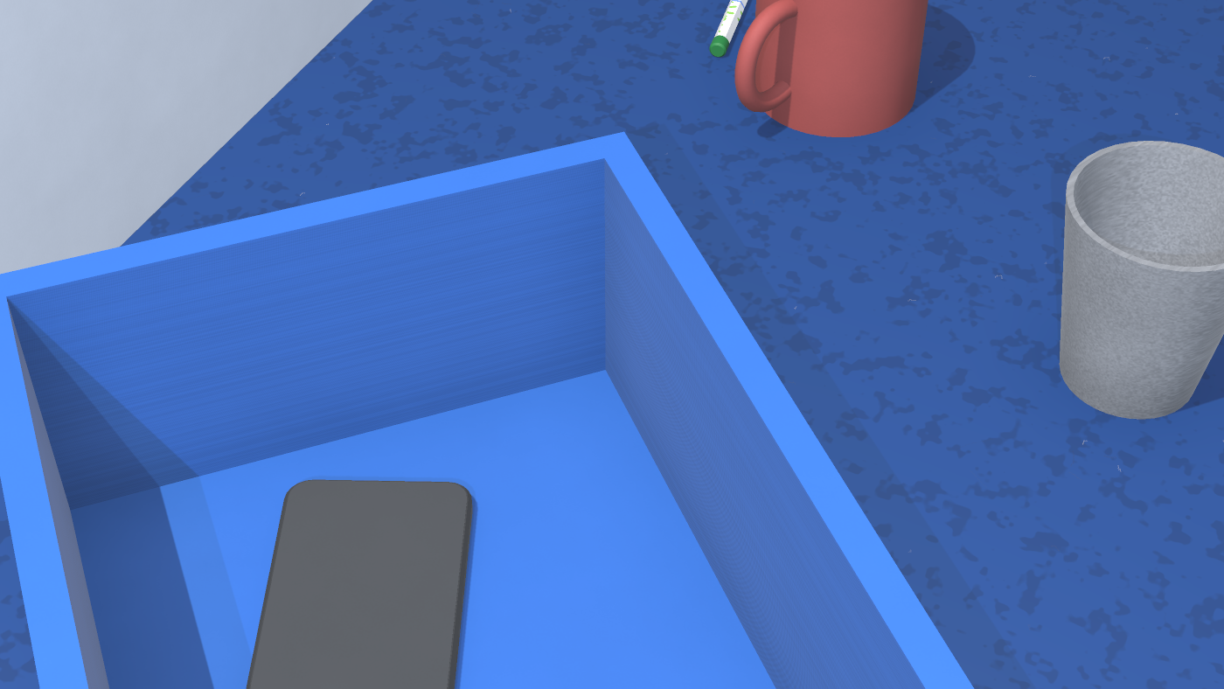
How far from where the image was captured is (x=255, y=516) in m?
0.762

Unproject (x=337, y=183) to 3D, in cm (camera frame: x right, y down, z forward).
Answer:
(-13.5, -8.0, 92.4)

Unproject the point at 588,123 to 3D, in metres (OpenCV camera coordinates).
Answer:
(-0.012, -0.113, 0.960)

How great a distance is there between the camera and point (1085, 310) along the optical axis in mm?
776

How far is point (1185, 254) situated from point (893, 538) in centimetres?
18.7

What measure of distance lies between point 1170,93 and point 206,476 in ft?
1.754

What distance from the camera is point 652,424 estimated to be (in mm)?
773

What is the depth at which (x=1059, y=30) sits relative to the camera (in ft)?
3.348

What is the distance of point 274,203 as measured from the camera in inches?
35.95

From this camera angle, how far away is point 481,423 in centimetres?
80.0

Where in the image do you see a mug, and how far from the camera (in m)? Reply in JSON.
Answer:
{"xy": [832, 63], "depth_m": 0.921}

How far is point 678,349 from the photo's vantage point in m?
0.711

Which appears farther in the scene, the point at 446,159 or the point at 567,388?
the point at 446,159

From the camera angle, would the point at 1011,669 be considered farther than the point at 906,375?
No

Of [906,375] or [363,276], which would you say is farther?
[906,375]

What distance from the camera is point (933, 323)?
85.0cm

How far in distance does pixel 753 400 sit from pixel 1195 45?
19.12 inches

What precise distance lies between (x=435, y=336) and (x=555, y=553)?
103 mm
